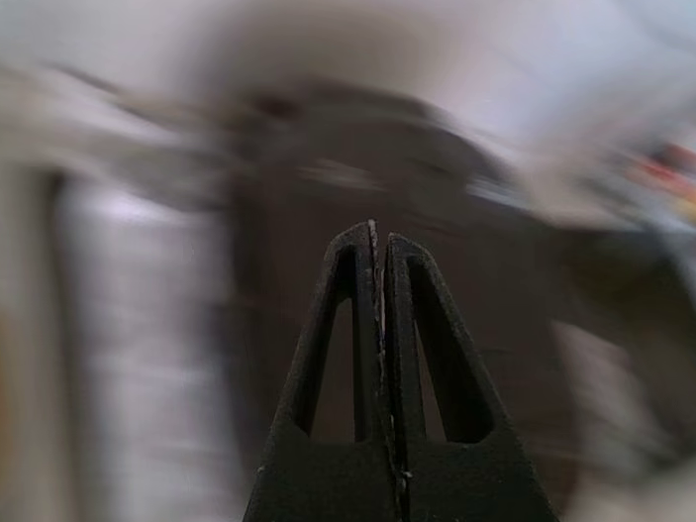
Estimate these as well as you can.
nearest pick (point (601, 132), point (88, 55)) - Point (88, 55).
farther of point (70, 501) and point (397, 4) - Point (397, 4).
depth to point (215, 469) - 18 inches.
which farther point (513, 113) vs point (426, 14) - Point (513, 113).
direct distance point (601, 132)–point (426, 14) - 18 inches.
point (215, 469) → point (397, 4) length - 19 inches.
